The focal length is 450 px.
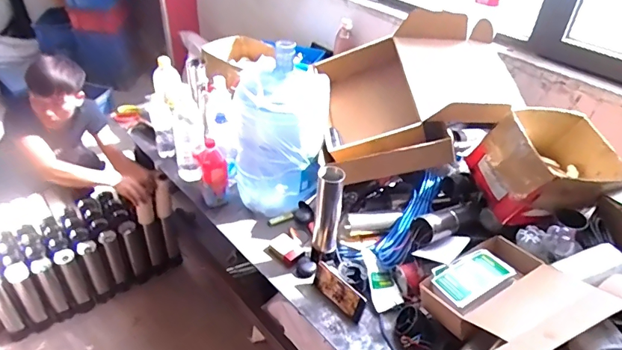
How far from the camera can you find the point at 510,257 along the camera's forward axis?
3.557 feet

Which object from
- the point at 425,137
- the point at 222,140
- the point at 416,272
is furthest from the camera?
the point at 222,140

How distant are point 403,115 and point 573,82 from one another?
56.7 centimetres

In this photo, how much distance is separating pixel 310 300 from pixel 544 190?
0.634 m

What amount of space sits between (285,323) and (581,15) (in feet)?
4.750

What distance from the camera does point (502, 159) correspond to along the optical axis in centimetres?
119.0

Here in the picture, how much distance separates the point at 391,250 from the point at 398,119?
574 millimetres

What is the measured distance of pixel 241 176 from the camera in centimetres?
144.0

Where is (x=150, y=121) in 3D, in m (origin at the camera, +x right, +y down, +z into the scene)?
(-0.550, -0.183, 1.548)

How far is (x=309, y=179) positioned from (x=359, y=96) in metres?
0.381

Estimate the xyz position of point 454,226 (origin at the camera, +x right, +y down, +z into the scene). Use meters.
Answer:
(0.389, 0.141, 1.229)

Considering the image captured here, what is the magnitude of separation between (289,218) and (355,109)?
468 mm

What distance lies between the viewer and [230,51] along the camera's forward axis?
2.164 m

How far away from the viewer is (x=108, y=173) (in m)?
1.799

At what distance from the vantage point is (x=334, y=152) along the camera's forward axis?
133.5 cm

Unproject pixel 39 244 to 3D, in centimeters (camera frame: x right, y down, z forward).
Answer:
(-96.1, 24.8, 160.1)

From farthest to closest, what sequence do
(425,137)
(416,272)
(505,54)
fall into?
(505,54) > (425,137) > (416,272)

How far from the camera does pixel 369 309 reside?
1122 mm

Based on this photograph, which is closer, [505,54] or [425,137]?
[425,137]

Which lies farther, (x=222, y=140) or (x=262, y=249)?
(x=222, y=140)

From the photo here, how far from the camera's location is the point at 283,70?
1300 millimetres

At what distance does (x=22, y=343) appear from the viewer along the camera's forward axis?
1.648 metres

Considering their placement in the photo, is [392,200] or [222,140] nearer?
[392,200]
